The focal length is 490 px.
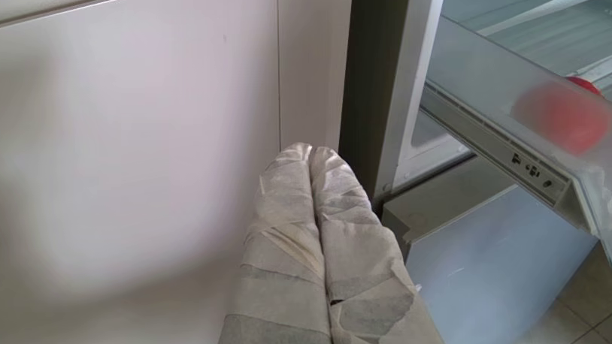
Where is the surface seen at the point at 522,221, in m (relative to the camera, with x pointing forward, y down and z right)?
(0.674, 0.066, 0.280)

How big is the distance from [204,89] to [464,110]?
0.27 metres

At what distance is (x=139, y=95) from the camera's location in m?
0.33

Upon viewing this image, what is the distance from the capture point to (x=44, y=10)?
0.881 ft

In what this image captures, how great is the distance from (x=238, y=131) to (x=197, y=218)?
0.09 meters

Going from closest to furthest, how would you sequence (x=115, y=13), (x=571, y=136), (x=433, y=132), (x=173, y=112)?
1. (x=115, y=13)
2. (x=173, y=112)
3. (x=571, y=136)
4. (x=433, y=132)

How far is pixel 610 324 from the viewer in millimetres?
1325

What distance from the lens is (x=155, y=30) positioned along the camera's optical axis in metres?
0.31

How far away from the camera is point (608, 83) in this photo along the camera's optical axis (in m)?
0.64

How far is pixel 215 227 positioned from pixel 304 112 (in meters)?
0.14

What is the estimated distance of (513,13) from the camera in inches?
26.74

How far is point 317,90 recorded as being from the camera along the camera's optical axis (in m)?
0.43

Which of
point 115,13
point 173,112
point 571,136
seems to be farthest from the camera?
point 571,136

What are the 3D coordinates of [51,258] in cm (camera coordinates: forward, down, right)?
(37.2, 6.8, -20.1)

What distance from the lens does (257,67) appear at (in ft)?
1.24

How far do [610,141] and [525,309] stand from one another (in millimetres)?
728

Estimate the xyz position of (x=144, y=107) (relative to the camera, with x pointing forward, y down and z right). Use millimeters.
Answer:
(339, -45, -113)

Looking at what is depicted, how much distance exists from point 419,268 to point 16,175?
1.384 feet

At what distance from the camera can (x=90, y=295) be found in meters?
0.42

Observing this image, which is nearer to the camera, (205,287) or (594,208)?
(594,208)

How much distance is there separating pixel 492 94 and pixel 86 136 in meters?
0.38

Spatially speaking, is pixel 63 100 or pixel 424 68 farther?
pixel 424 68
